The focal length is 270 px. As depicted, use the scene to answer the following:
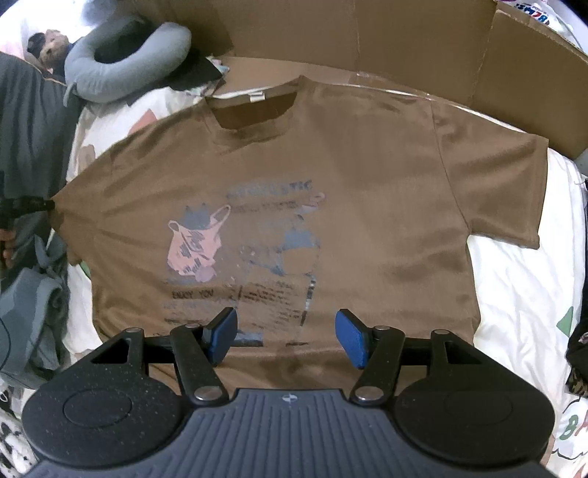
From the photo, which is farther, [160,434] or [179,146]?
[179,146]

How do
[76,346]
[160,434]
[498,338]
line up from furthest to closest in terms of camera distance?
[76,346]
[498,338]
[160,434]

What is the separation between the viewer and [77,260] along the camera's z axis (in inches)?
15.52

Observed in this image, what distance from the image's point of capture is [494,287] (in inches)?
10.27

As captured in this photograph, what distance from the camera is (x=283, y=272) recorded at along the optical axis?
0.327m

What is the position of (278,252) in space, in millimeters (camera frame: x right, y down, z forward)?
(-14, 8, 336)

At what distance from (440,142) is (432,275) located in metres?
0.194

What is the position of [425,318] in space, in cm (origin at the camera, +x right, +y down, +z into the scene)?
(15.3, 8.3, 27.0)

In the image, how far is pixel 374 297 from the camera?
0.293m

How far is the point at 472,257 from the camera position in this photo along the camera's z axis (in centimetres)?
27.9

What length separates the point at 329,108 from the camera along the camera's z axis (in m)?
0.382

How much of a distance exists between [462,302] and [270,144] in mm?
338

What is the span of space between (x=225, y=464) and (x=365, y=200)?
329mm

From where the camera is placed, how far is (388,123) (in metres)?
0.356

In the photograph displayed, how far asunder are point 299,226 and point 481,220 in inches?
9.45

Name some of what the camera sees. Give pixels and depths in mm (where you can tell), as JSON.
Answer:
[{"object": "grey neck pillow", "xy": [121, 70], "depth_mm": 380}, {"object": "white patterned bedsheet", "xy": [522, 294]}, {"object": "brown T-shirt", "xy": [294, 177], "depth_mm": 362}]

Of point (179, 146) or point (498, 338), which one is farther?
point (179, 146)

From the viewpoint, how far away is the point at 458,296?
266mm
